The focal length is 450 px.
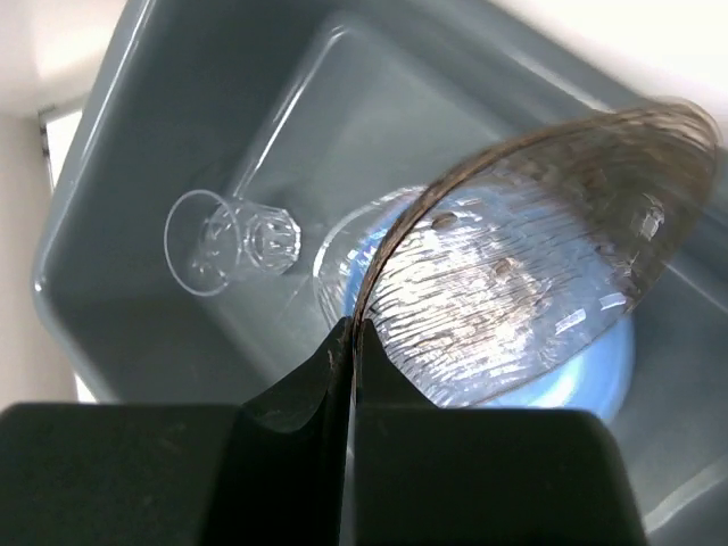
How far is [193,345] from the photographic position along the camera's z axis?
42.0 centimetres

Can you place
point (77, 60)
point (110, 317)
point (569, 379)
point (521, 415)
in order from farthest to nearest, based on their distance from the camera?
point (77, 60) > point (110, 317) > point (569, 379) > point (521, 415)

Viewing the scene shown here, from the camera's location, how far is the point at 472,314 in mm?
170

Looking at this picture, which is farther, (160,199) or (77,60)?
(77,60)

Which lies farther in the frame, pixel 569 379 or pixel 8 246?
pixel 8 246

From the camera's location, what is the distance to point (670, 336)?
0.946 ft

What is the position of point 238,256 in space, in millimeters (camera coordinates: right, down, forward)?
(-135, -13, 444)

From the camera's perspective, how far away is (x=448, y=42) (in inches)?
11.68

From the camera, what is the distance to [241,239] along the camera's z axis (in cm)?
43.9

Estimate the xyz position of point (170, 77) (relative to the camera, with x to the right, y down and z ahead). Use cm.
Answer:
(-15.4, -14.5, 33.4)

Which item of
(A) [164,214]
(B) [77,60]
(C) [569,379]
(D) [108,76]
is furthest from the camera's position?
(B) [77,60]

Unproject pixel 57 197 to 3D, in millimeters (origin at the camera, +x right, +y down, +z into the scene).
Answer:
(-255, -58, 355)

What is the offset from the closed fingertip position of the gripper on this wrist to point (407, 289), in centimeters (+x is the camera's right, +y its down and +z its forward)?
(1.8, -1.2, 1.0)

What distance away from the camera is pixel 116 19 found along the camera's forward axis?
415 millimetres

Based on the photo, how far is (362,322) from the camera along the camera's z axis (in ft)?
0.455

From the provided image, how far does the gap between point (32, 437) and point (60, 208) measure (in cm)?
39.9

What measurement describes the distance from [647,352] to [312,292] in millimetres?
268

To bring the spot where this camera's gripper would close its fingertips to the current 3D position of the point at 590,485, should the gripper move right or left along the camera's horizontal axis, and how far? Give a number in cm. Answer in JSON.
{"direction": "right", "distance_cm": 2.1}

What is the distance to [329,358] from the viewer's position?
10.5cm

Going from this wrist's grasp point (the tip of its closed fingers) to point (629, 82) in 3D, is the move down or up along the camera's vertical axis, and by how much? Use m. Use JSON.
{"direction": "up", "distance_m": 0.141}

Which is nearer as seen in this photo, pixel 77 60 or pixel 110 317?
pixel 110 317

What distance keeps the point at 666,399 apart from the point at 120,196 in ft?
1.454

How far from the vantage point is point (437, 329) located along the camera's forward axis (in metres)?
0.168

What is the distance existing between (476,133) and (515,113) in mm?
41

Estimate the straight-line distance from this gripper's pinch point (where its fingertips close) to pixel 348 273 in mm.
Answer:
243

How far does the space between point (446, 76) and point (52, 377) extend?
677 mm
